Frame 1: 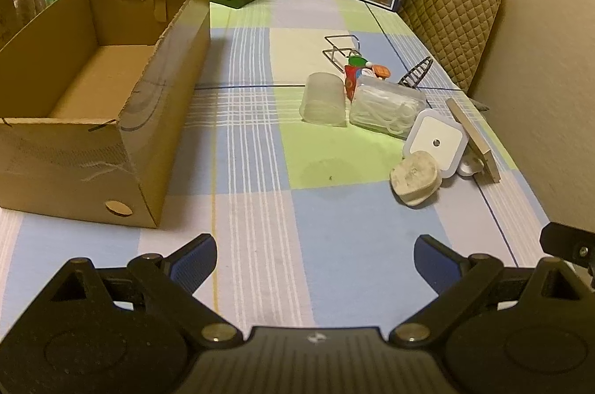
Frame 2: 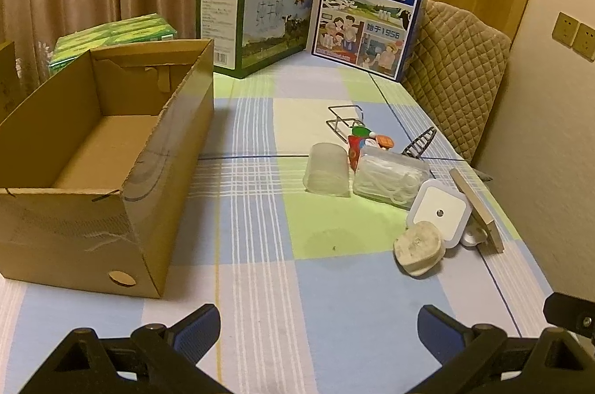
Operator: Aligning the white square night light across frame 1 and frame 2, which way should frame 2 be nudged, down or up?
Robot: up
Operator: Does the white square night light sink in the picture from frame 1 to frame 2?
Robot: yes
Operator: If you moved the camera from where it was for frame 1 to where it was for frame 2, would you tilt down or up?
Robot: up
